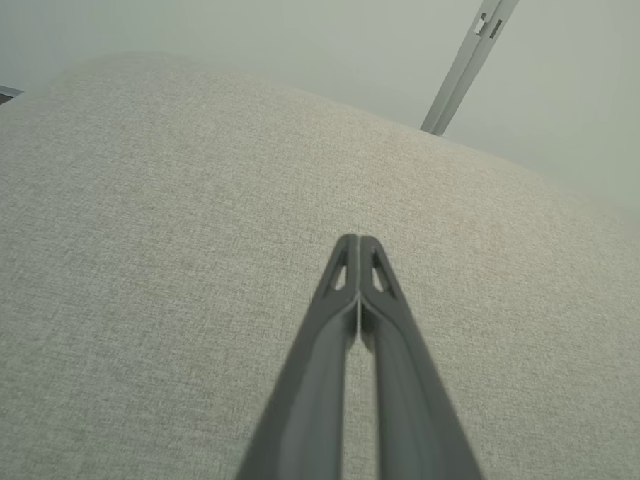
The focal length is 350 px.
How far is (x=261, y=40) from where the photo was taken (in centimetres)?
65.0

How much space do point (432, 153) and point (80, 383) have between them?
15.19 inches

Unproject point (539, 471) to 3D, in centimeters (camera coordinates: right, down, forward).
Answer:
(12.7, 13.5, 19.1)

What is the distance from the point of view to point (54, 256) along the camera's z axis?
0.200 m

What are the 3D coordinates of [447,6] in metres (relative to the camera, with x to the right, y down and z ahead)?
(0.232, -0.430, 0.595)

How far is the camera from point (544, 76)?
2.198 ft

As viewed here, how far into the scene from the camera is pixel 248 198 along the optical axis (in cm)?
26.6

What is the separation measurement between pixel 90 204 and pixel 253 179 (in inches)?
4.40

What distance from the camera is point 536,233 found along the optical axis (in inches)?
13.10

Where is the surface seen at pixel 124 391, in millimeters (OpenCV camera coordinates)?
(-92, 71, 168)

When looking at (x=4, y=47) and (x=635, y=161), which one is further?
(x=635, y=161)

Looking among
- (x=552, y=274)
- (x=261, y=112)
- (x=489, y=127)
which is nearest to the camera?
(x=552, y=274)

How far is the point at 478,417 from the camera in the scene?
20.0 cm

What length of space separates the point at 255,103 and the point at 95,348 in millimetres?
289

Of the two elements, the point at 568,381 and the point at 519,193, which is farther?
the point at 519,193

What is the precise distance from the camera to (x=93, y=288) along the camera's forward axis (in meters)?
0.194

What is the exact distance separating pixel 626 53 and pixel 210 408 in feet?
3.084

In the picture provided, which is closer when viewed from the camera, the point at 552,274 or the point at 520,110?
the point at 552,274

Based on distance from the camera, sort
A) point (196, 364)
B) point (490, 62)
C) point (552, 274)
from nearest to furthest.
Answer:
point (196, 364) < point (552, 274) < point (490, 62)

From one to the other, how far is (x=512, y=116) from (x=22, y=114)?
83.0cm

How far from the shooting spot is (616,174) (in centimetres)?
81.5

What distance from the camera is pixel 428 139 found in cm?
44.5

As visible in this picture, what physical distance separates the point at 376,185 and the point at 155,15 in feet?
1.962
